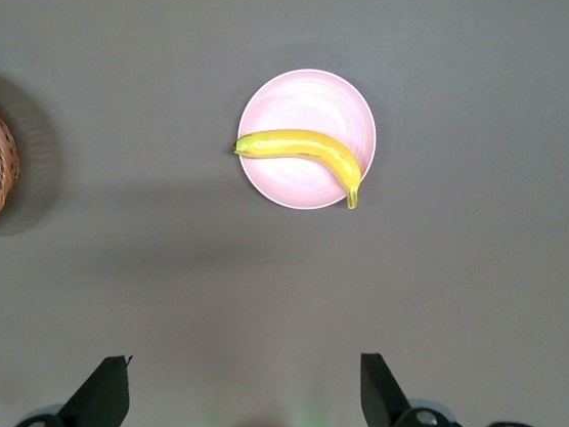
### I'd like the distance from the camera to point 421,315. Give it in m. Answer in JSON.
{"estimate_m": 0.66}

### Could you estimate how far point 482,194 is from the camera? Give it in m. Answer in JSON.
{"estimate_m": 0.62}

### I'd like the distance from the camera to point 55,226. Give it in m. Answer in JSON.
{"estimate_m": 0.61}

### Looking at this photo, what's the depth of point 454,180? Give it in m. Answer in JSON.
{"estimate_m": 0.61}

### Find the distance between point 96,307 and the camera. Give it in m. Answer in JSON.
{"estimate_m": 0.64}

### distance point 79,197 and point 421,315
Give it in m. Answer in JSON.
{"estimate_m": 0.58}

